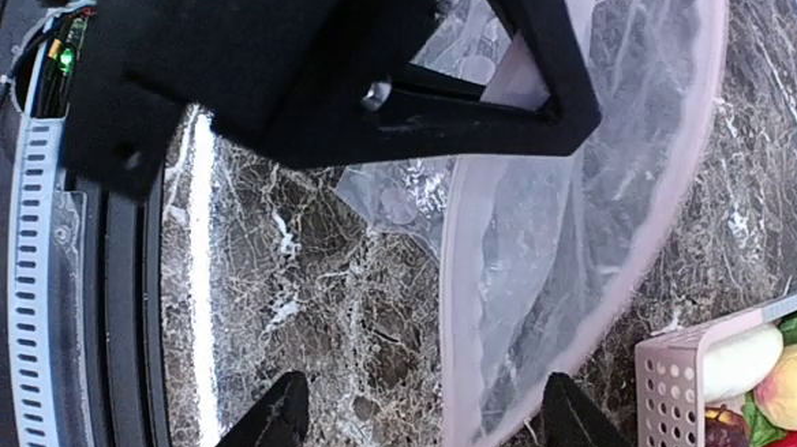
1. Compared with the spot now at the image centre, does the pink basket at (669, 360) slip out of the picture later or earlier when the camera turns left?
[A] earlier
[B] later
[A] earlier
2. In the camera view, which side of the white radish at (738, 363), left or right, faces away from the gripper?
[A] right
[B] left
[A] right
